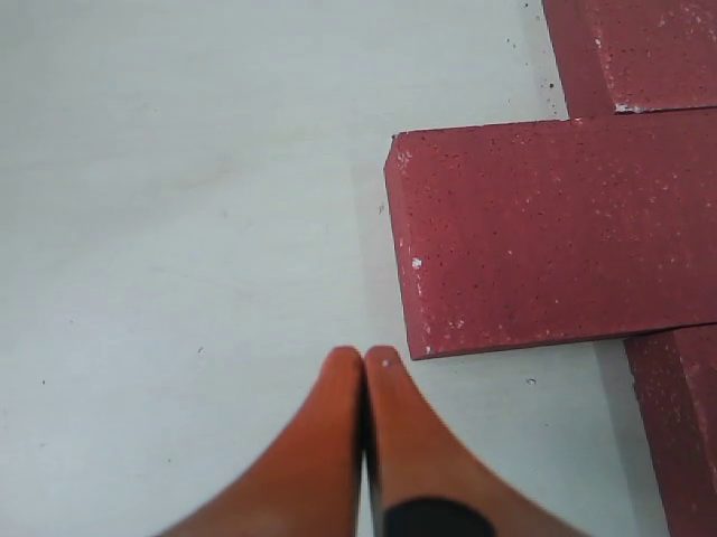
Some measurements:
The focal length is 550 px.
Would point (16, 86) be farther from the viewpoint than point (681, 486)? Yes
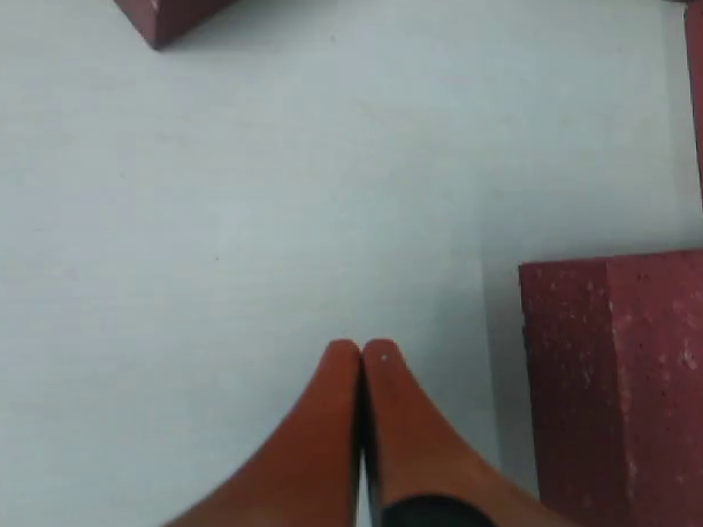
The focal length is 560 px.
Would point (344, 420) be farther from the viewpoint than point (65, 153)? No
